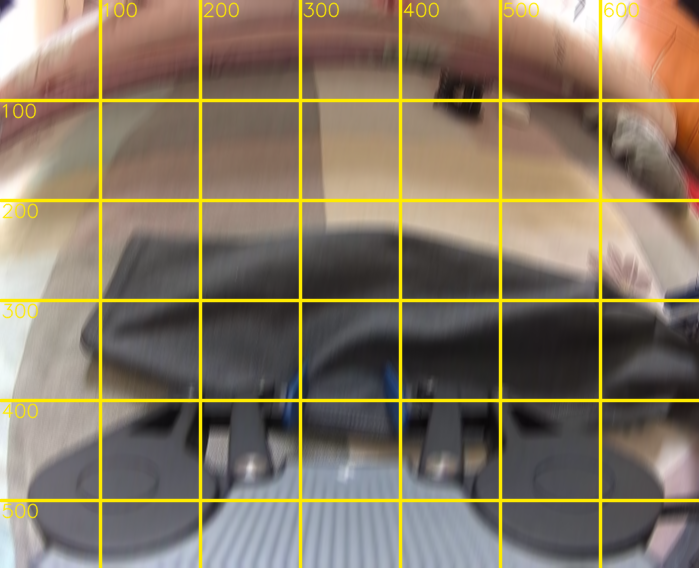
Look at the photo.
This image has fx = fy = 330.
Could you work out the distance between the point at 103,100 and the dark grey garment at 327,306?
616mm

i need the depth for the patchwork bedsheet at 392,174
268mm

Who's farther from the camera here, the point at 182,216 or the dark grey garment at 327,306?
the point at 182,216

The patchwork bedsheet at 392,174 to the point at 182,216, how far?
178mm

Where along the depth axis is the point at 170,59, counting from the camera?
383mm

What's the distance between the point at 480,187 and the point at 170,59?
528mm

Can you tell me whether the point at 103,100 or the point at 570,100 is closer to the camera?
the point at 103,100

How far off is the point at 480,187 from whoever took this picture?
272mm

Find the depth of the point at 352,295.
177mm

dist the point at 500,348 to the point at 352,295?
87mm

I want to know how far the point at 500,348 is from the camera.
164mm

